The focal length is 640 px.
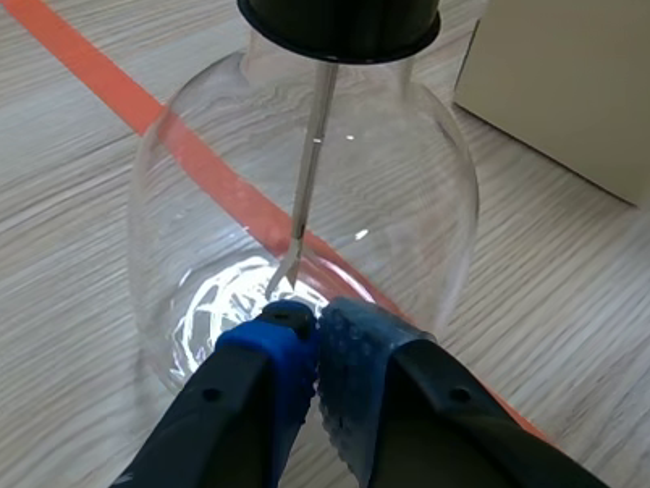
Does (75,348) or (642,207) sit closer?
(75,348)

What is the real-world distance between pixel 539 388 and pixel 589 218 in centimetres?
8.9

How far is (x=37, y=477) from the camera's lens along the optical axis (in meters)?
0.167

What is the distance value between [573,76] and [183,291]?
19.6 centimetres

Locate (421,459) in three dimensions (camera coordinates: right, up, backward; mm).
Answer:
(14, -32, -93)

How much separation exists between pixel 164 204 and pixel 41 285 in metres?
0.097

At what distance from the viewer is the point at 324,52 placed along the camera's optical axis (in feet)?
0.383

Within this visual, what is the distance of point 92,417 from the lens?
181mm

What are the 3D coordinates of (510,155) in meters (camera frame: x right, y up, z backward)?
(0.079, 0.038, -0.288)

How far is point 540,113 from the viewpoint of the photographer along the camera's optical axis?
281 mm

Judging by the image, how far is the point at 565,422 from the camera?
0.667ft

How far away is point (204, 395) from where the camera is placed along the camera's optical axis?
0.089 meters

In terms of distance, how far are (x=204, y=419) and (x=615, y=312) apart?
7.72 inches

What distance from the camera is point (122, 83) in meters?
0.289

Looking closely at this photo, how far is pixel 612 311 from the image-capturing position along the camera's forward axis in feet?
0.778

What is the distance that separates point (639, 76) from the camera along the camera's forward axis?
0.817 feet

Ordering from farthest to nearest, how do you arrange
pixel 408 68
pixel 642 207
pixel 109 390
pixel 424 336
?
pixel 642 207 → pixel 109 390 → pixel 408 68 → pixel 424 336

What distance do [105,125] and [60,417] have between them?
13.6 cm

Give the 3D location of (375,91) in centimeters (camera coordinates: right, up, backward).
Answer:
(0.9, 2.9, -12.7)

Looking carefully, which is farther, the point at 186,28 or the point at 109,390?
the point at 186,28

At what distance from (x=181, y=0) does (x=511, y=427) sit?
31.6 cm

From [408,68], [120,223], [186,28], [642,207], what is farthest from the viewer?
[186,28]

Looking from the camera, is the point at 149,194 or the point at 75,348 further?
the point at 75,348
